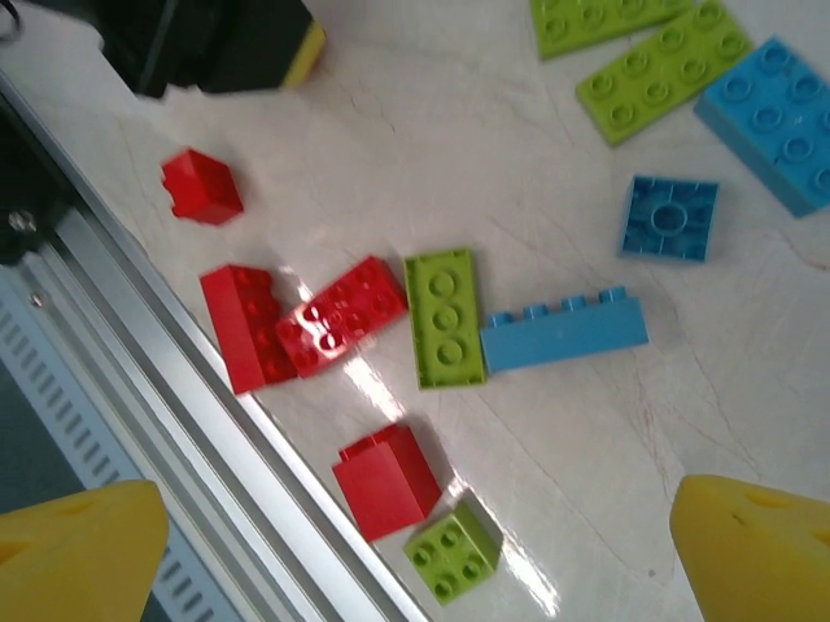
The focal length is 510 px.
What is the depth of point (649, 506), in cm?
22.3
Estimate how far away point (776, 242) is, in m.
0.21
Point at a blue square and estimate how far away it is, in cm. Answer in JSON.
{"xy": [669, 217], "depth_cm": 20.5}
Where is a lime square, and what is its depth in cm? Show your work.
Location: (451, 544)
Edge pixels: (421, 577), (486, 530)
Apparent size = √((486 - 421)² + (577 - 530)²) = 80 px
Real size ≈ 3.6 cm
Depth = focal length · real size / apparent size = 510 · 3.6 / 80 = 22.9 cm
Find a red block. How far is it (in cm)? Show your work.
Location: (387, 480)
Edge pixels: (364, 438), (408, 525)
Apparent size = √((408 - 364)² + (525 - 438)²) = 97 px
Real size ≈ 4.3 cm
Depth = focal length · real size / apparent size = 510 · 4.3 / 97 = 22.6 cm
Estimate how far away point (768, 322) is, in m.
0.21
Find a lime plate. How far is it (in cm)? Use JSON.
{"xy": [445, 318], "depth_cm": 24.1}
